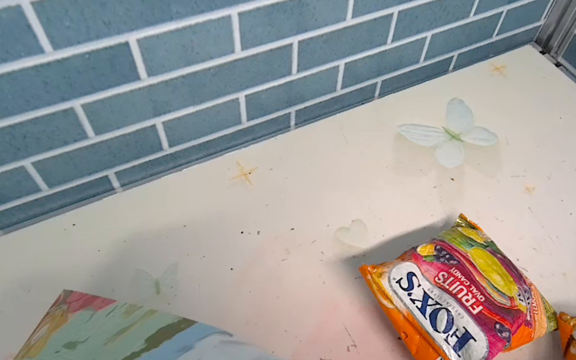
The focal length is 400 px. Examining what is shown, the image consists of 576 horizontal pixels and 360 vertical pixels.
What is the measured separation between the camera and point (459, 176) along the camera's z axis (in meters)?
0.460

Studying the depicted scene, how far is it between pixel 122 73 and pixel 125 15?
4.7cm

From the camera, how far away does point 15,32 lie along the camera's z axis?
0.337 m

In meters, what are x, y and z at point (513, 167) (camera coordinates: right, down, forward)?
(0.261, -0.010, 0.470)

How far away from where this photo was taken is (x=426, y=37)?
1.792 ft

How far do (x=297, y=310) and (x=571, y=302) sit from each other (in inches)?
10.43

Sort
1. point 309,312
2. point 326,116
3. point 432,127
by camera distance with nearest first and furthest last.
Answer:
point 309,312
point 432,127
point 326,116

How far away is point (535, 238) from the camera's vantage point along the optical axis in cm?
40.8

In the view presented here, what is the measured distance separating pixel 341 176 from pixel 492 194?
16.9 cm

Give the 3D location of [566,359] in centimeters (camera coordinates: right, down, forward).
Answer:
(24.9, 14.8, 32.6)

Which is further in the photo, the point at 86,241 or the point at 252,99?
the point at 252,99

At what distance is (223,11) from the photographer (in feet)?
1.315

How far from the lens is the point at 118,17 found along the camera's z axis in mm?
364

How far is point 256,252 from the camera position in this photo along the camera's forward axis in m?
0.395

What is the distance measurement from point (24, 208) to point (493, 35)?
24.43 inches

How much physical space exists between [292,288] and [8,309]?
0.253 m

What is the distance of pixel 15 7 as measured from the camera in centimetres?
32.9

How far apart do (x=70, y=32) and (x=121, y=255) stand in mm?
176

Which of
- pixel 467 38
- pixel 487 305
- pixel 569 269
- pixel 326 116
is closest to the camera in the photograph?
pixel 487 305

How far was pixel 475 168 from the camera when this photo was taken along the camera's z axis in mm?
469

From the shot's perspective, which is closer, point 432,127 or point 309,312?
point 309,312

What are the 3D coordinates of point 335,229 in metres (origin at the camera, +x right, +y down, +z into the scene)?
(0.049, 0.051, 0.413)

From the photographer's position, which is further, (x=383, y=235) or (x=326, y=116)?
(x=326, y=116)
